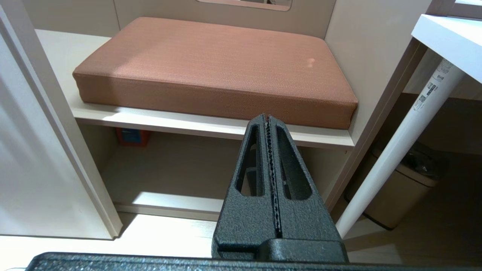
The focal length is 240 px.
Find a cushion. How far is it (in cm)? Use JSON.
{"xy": [214, 67], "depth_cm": 61.5}
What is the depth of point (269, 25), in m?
0.873
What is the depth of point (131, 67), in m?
0.575
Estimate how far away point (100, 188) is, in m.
0.647
